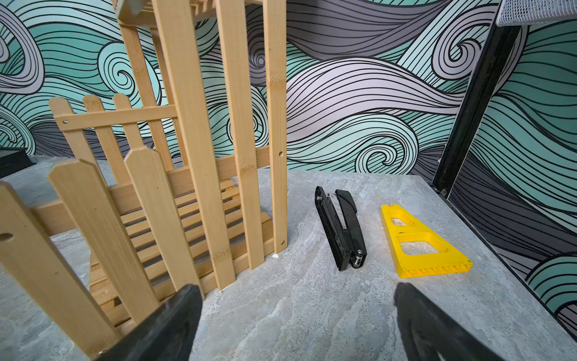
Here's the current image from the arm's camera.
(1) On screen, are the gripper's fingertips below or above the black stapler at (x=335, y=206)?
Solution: below
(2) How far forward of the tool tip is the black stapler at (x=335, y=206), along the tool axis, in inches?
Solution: 8.7 inches
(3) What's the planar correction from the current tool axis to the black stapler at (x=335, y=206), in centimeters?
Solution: 6.7 centimeters to the right, 10.2 centimeters down
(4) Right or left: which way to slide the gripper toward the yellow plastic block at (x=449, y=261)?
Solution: right
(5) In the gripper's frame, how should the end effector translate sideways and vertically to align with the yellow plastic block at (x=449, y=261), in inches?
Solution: 7.6 inches to the right, 4.4 inches down
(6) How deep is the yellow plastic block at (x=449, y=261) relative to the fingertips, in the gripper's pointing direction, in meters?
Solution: 0.124 meters
